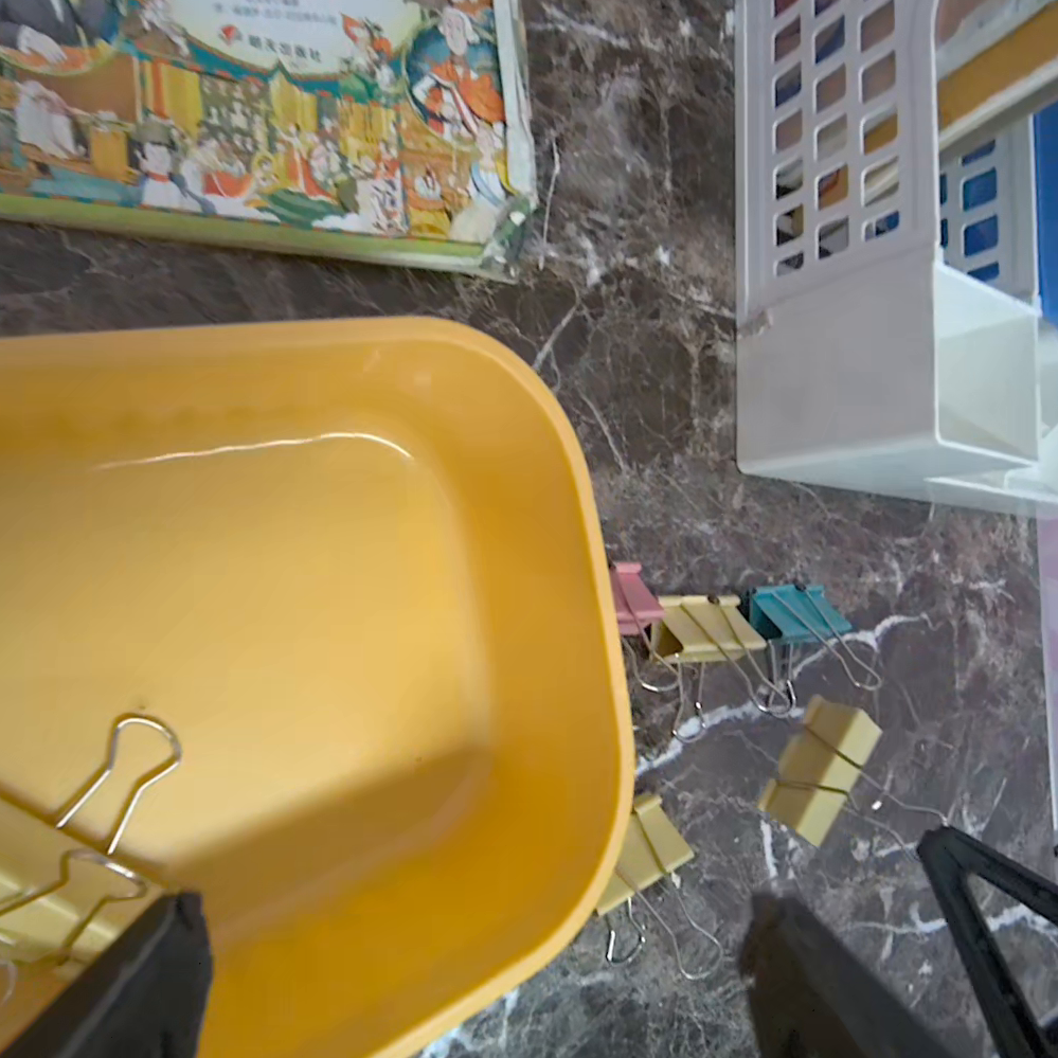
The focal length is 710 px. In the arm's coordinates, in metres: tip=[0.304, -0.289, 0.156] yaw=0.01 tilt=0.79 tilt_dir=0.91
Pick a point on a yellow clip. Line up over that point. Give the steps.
Yellow clip: at (827, 751)
Where the gripper would land: (231, 765)
Error right in the picture ≈ 0.204 m
Error up in the picture ≈ -0.007 m
Picture right, in the arm's axes = (cos(yaw), sin(yaw)) = (cos(0.01), sin(0.01)) = (1.000, 0.010)
Picture up, in the arm's axes = (-sin(yaw), cos(yaw)) = (-0.010, 1.000)
Move = error right * picture right + error up * picture up = 0.204 * (1.000, 0.010) + (-0.007) * (-0.010, 1.000) = (0.204, -0.005) m
Goal = tip + move = (0.304, -0.289) + (0.204, -0.005) = (0.508, -0.294) m
Length of the move = sqrt(0.204^2 + (-0.005)^2) = 0.204 m
Lined up already (within 0.02 m)? 0.204 >= 0.02, so no
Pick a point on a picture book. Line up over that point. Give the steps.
Picture book: at (234, 71)
Where the gripper would land: (231, 765)
Error right in the picture ≈ -0.008 m
Error up in the picture ≈ 0.197 m
Picture right, in the arm's axes = (cos(yaw), sin(yaw)) = (cos(0.01), sin(0.01)) = (1.000, 0.010)
Picture up, in the arm's axes = (-sin(yaw), cos(yaw)) = (-0.010, 1.000)
Move = error right * picture right + error up * picture up = -0.008 * (1.000, 0.010) + 0.197 * (-0.010, 1.000) = (-0.010, 0.197) m
Goal = tip + move = (0.304, -0.289) + (-0.010, 0.197) = (0.294, -0.092) m
Length of the move = sqrt((-0.010)^2 + 0.197^2) = 0.197 m
Lined up already (within 0.02 m)? 0.197 >= 0.02, so no
